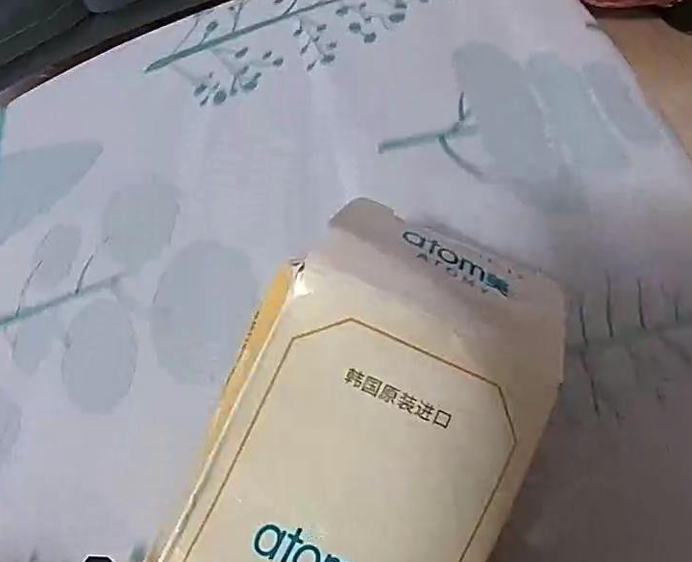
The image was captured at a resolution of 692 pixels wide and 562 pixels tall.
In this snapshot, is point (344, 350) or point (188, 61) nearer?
point (344, 350)

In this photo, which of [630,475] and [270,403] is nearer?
[270,403]

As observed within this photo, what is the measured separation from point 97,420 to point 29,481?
3.3 centimetres

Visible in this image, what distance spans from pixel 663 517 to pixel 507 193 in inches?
4.09

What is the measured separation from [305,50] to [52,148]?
0.118 m

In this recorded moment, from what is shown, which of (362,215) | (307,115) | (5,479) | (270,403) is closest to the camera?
(270,403)

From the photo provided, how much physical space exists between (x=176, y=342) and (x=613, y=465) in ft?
0.431

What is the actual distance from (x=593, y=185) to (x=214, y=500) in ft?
0.489

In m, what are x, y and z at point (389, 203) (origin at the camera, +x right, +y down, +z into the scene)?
(0.014, -0.025, 0.186)

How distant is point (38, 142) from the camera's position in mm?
245

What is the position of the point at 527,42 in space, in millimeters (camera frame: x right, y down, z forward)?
(72, -96, 213)

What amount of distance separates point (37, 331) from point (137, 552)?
93 mm

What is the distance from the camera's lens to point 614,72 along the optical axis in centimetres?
19.9

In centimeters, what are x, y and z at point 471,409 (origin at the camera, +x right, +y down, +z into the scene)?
(2.0, 1.9, 8.8)

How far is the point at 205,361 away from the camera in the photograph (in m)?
0.172

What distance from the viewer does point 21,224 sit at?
8.71 inches

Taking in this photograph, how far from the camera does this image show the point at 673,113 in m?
1.128

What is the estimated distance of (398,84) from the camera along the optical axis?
0.694ft

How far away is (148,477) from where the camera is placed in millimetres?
157

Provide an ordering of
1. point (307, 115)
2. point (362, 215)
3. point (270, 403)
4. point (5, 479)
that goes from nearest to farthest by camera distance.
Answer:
point (270, 403)
point (362, 215)
point (5, 479)
point (307, 115)

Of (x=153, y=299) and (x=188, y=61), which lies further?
(x=188, y=61)

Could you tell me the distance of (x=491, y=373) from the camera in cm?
9.0

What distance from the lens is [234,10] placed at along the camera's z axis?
0.853 feet
